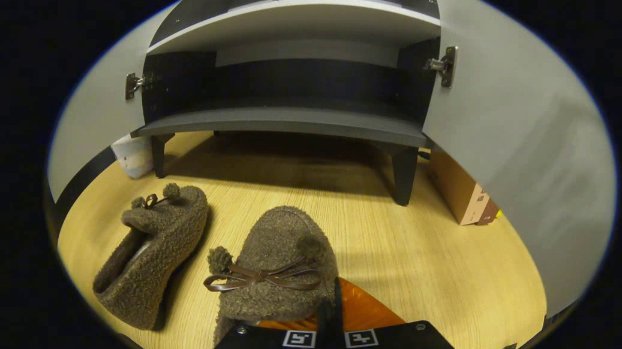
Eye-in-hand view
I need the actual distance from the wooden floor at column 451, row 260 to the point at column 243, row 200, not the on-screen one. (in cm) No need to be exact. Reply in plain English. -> 30 cm
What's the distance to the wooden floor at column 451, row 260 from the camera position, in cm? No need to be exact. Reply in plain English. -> Its depth is about 17 cm.
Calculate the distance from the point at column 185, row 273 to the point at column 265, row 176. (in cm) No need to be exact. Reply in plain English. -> ~21 cm
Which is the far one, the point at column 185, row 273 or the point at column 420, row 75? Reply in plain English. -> My answer is the point at column 420, row 75.
